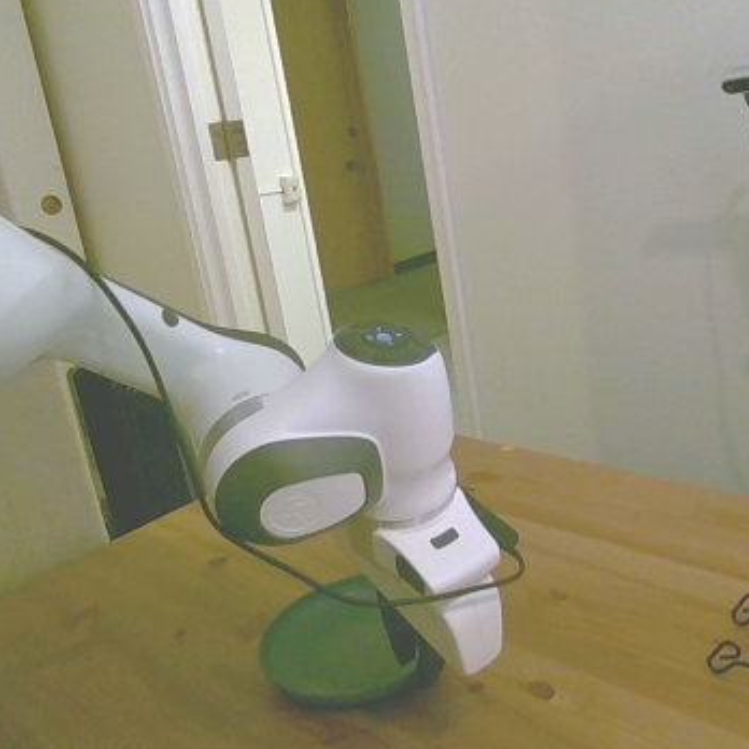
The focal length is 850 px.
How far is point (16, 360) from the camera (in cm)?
43.9
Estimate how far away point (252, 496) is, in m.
0.532
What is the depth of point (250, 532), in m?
0.547
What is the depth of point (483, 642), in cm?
62.3
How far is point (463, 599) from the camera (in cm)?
61.1
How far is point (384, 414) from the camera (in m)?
0.564
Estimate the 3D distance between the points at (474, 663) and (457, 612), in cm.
5.0
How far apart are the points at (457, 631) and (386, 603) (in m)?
0.145
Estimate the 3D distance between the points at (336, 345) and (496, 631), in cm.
24.7
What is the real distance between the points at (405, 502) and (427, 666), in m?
0.187
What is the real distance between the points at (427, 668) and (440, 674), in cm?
2.6
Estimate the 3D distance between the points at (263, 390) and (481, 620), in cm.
22.9
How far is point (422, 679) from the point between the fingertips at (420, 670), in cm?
3.0
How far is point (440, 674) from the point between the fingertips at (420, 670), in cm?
3.3
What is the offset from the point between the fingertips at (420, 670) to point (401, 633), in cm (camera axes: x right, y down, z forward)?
-1.6, -3.6, -0.8
